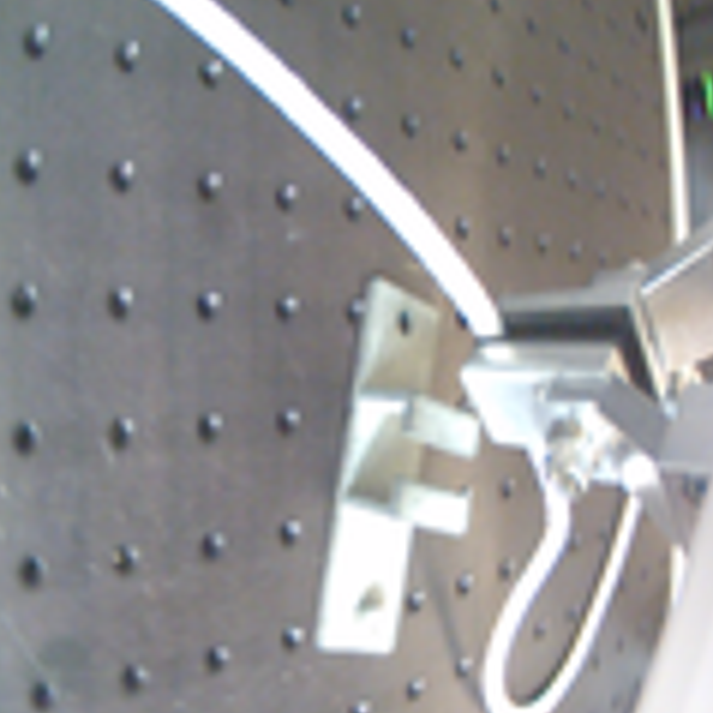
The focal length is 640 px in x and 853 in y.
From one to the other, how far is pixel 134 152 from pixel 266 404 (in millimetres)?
62

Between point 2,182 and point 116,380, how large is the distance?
0.046 meters

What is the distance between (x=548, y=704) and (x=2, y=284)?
240 mm

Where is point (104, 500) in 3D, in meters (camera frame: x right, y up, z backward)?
(-0.062, -0.026, -0.147)

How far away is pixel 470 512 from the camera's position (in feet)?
0.737

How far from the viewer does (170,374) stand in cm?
15.8

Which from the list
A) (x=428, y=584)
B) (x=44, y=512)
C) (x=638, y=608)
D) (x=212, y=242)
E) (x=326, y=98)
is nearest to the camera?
(x=44, y=512)

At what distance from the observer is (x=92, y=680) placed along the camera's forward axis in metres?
0.144

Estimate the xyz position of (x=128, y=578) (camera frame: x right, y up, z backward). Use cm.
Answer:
(-5.7, -4.2, -15.0)

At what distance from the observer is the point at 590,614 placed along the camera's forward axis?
0.274 meters

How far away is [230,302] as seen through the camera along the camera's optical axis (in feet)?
0.555

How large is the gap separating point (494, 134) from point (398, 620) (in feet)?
0.454

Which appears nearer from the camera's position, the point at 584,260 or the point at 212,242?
the point at 212,242

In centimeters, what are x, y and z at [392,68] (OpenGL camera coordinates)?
(1.2, 7.2, -20.4)

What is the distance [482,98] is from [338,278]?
0.286 feet

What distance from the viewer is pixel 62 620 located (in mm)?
140

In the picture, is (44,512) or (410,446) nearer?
(44,512)

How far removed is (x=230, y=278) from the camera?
169mm

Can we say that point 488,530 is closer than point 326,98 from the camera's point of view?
No

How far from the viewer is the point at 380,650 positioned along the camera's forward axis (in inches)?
7.73

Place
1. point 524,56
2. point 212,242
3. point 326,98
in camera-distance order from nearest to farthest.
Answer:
point 212,242 → point 326,98 → point 524,56

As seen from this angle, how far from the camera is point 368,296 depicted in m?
0.197
